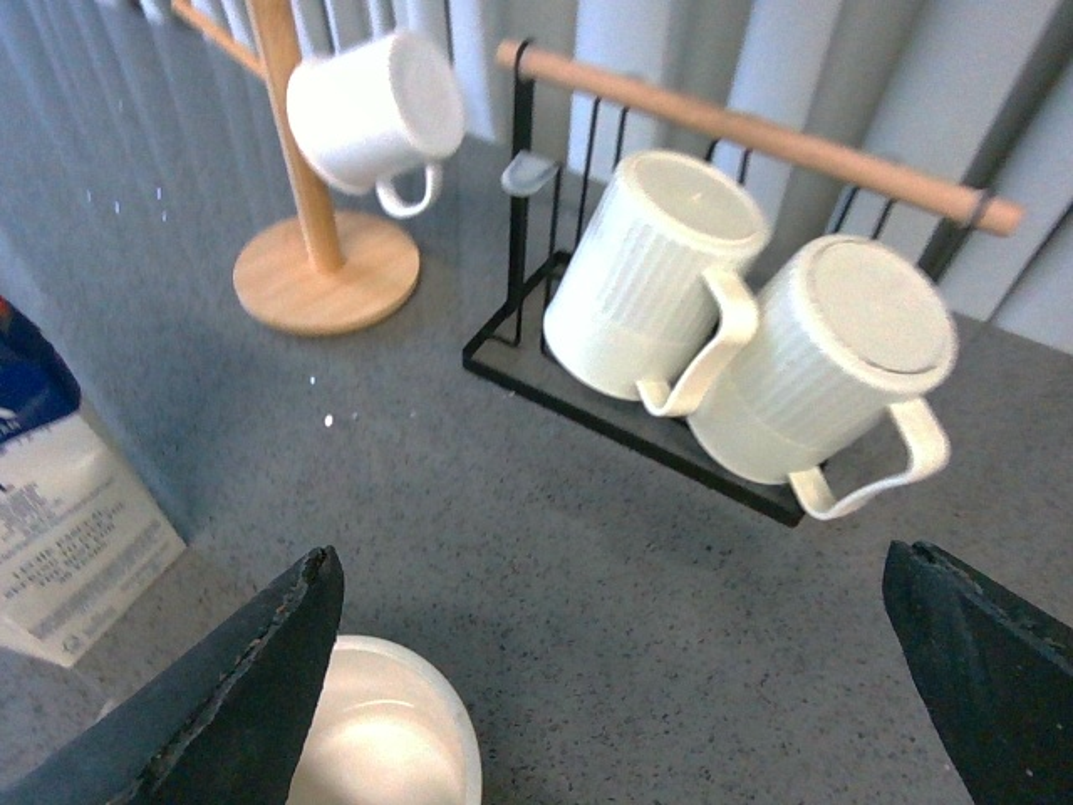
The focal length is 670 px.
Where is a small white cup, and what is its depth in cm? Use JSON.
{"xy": [855, 339], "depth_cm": 26.0}
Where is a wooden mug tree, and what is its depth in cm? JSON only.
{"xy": [326, 272], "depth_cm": 47.5}
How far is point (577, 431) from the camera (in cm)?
41.0
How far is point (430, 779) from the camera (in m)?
0.27
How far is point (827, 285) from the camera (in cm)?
27.0
